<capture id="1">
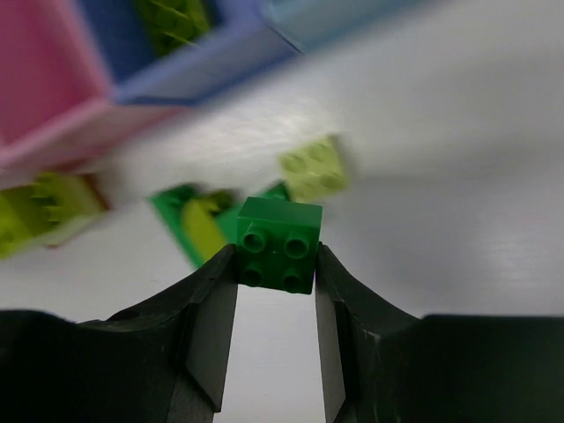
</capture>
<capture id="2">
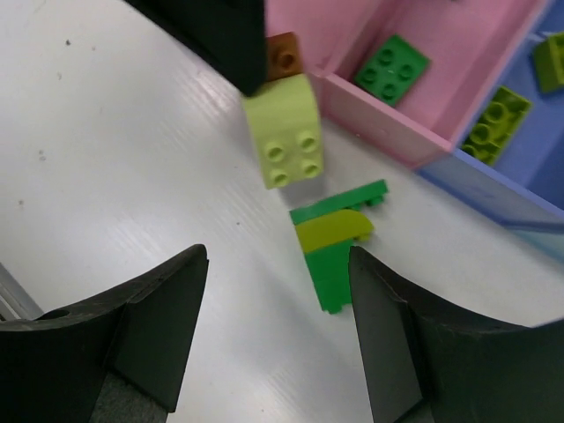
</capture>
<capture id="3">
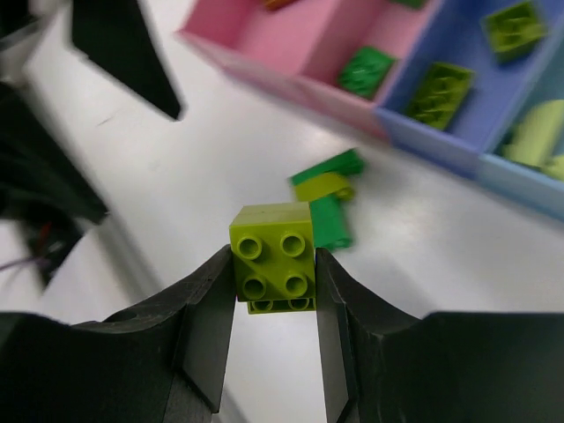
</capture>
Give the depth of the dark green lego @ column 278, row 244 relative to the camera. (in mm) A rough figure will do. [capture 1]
127 mm

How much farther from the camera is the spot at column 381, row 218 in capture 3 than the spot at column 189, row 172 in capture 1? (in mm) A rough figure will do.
69 mm

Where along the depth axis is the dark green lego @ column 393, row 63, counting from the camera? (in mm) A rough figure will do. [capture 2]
224 mm

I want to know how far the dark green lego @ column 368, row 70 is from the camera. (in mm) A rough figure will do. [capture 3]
295 mm

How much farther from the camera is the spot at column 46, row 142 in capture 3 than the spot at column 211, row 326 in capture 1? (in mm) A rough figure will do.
43 mm

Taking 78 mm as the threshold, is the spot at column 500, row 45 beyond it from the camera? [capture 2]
Yes

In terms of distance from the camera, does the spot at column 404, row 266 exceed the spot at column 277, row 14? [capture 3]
No

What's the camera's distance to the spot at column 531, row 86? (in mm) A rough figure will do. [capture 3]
203 mm

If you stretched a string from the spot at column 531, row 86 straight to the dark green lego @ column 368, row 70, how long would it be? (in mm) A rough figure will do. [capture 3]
128 mm

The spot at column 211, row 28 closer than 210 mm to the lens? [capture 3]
No

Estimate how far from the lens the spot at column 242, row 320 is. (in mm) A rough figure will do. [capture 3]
337 mm

